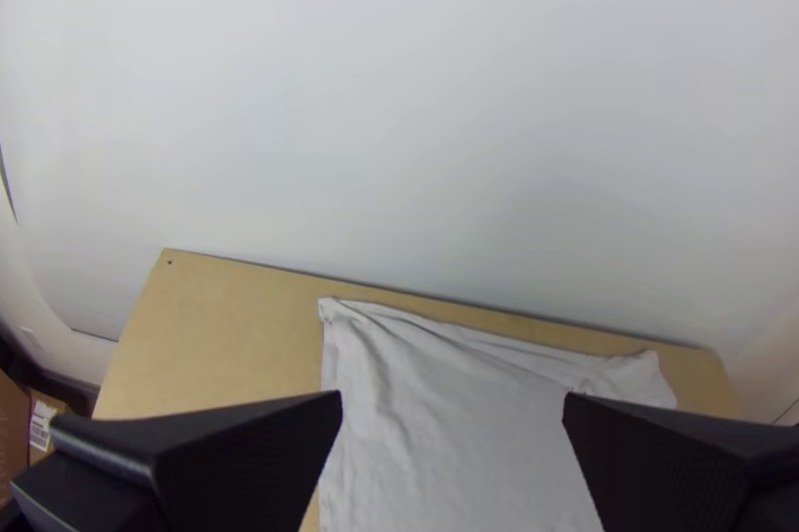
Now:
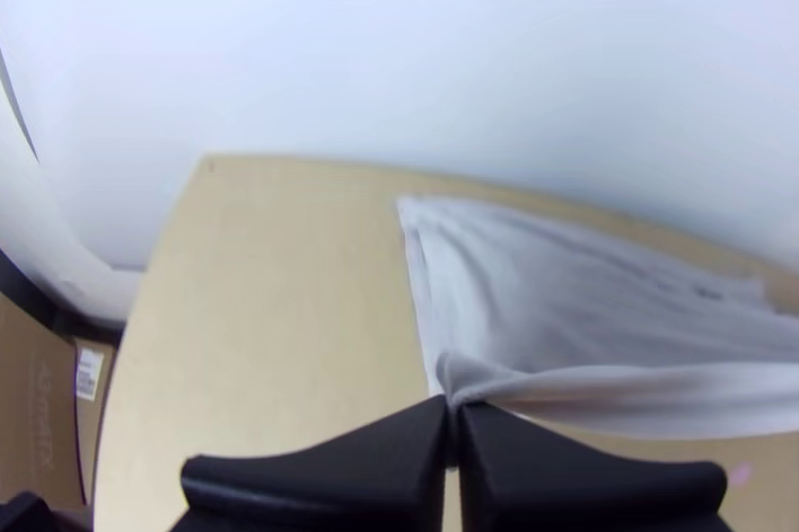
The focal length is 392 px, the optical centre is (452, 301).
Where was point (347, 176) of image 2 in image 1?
[281, 278]
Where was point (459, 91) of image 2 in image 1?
[375, 210]
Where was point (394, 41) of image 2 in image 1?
[321, 167]
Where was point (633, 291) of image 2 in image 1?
[525, 377]
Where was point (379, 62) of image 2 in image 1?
[309, 184]
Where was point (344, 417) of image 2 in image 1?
hidden
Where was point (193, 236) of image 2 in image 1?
[154, 320]
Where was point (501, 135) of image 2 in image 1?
[411, 246]
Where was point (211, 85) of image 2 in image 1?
[172, 187]
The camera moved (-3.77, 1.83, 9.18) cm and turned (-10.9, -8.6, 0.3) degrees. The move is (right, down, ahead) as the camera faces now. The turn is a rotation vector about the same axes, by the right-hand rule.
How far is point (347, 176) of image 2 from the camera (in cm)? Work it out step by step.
Match in image 1: (281, 278)
Lens distortion: too large to triangulate
Estimated depth: about 44.8 cm
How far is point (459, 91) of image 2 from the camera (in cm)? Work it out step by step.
Match in image 1: (375, 210)
Lens distortion: too large to triangulate
Estimated depth: about 39.0 cm
